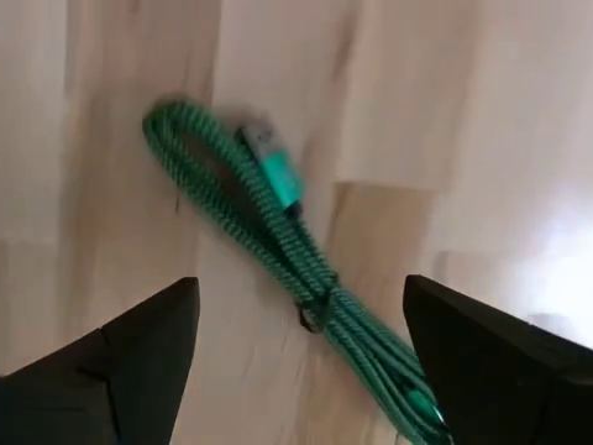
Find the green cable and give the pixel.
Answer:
(285,254)

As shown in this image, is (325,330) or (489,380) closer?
(489,380)

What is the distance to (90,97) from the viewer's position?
107 millimetres

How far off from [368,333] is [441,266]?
0.114 feet

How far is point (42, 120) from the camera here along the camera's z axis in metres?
0.106

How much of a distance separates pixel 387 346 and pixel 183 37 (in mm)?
117

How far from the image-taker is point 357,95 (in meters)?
0.124

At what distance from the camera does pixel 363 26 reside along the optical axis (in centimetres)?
12.0

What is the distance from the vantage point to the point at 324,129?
0.124m

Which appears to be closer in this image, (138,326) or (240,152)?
(138,326)

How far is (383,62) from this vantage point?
4.86 inches

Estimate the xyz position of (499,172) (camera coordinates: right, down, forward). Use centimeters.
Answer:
(6.9, -1.7, 14.1)

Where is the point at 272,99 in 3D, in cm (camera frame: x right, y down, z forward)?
(-0.7, -3.6, 11.9)

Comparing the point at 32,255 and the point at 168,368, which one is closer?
the point at 168,368

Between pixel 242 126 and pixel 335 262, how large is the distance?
54 millimetres

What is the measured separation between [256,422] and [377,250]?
7.5cm

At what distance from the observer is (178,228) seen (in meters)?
0.121

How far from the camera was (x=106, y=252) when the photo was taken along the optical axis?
11.8cm
